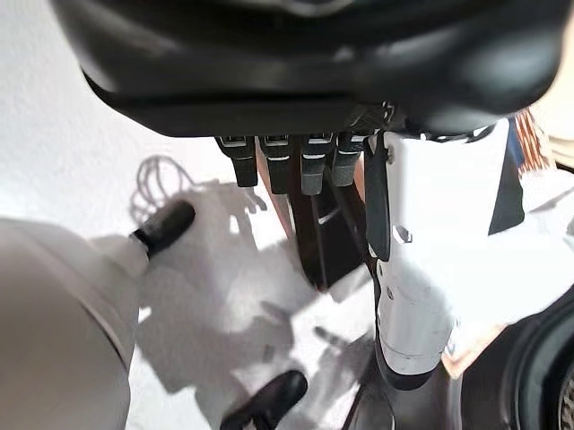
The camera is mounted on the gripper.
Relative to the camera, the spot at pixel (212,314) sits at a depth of 21.6 inches.
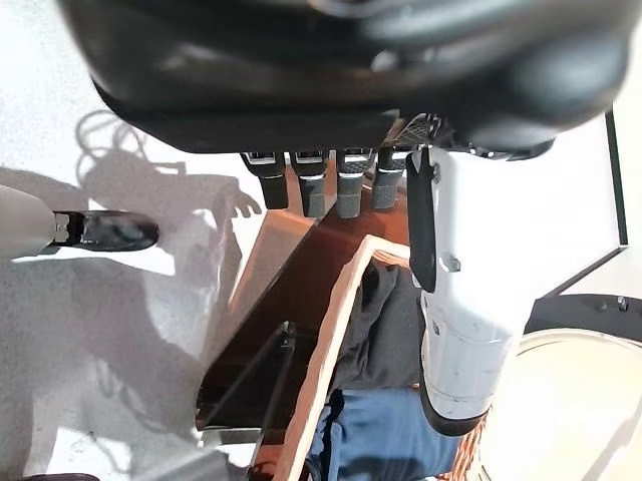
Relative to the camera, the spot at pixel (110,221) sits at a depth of 17.9 inches.
